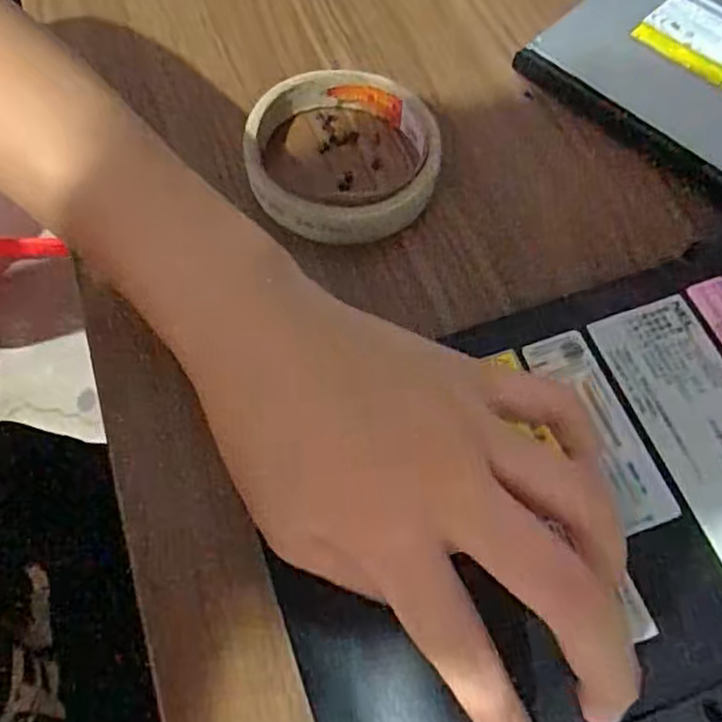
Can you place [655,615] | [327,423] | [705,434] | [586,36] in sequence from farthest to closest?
[586,36] > [705,434] > [655,615] > [327,423]

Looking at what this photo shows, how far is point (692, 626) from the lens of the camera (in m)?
0.23

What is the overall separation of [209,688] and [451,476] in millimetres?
125

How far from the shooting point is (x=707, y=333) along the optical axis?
26.5 centimetres

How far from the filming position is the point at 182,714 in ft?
0.80

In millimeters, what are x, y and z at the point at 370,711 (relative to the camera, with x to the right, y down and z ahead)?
(2, 103, 220)

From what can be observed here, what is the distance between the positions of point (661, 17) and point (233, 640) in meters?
0.35

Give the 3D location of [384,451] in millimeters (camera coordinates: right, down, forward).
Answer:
(5, 23, 189)

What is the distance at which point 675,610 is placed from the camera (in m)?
0.23

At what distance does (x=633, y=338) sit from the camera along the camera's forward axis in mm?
262

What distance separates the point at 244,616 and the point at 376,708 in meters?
0.06

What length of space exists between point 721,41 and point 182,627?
1.187 feet

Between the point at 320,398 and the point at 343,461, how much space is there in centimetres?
1.8

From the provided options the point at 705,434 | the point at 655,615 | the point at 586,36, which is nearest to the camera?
the point at 655,615

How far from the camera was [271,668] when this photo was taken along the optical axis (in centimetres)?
24.6

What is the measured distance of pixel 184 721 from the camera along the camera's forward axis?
0.24 metres

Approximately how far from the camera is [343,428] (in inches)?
7.57

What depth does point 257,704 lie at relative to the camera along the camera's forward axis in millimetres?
243

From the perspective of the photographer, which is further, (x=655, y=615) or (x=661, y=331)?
(x=661, y=331)

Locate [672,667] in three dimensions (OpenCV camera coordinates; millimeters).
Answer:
(90, 89, 223)

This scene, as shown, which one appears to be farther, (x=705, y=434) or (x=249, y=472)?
(x=705, y=434)

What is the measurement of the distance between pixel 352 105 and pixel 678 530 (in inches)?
9.07
